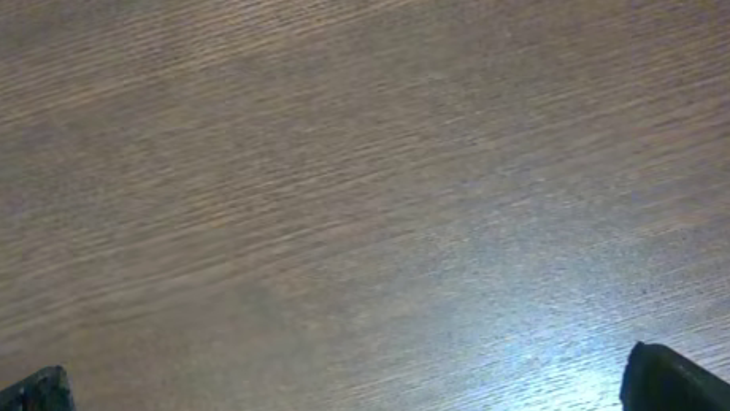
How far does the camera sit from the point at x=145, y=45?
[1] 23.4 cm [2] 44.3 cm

[1]

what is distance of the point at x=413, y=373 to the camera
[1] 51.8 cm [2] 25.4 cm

[2]

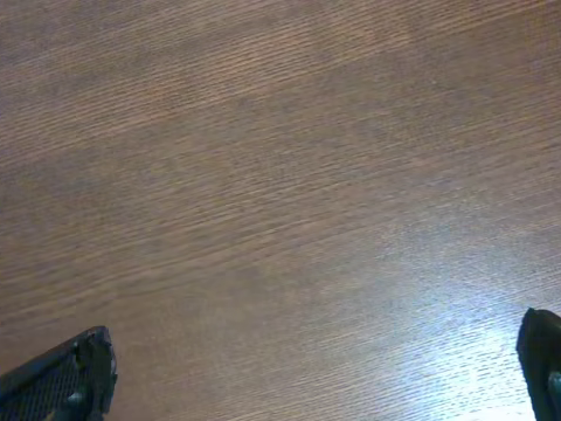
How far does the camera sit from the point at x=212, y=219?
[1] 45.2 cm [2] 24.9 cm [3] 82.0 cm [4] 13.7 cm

[2]

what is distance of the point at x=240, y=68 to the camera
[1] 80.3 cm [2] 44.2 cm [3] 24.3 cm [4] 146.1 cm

[3]

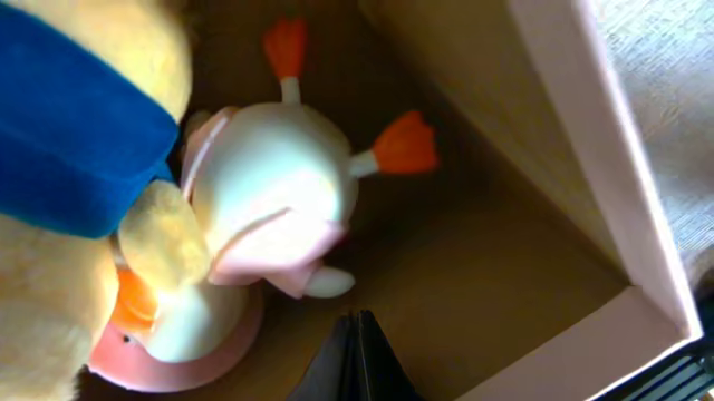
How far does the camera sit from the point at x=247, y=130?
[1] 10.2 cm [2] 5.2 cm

[1]

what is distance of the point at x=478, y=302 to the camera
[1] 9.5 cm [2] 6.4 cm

[1]

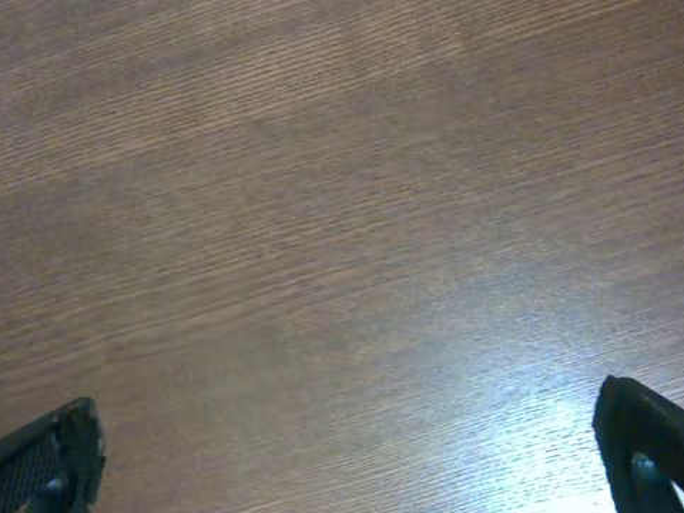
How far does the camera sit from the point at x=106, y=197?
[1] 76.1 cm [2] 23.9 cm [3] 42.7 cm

[2]

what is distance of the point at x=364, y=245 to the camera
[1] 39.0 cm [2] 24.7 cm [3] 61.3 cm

[2]

